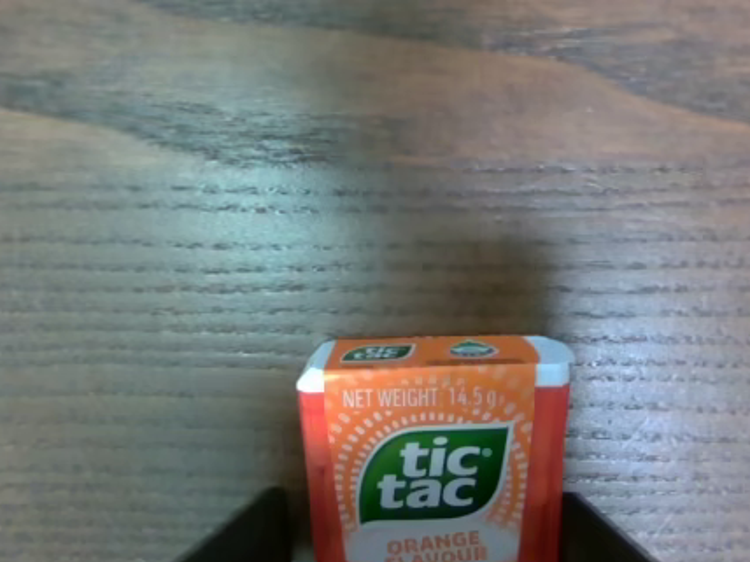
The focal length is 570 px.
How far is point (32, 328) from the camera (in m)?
0.092
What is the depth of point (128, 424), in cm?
9.6
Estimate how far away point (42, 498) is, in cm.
9.9
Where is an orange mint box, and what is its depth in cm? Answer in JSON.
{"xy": [431, 410], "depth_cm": 7.6}
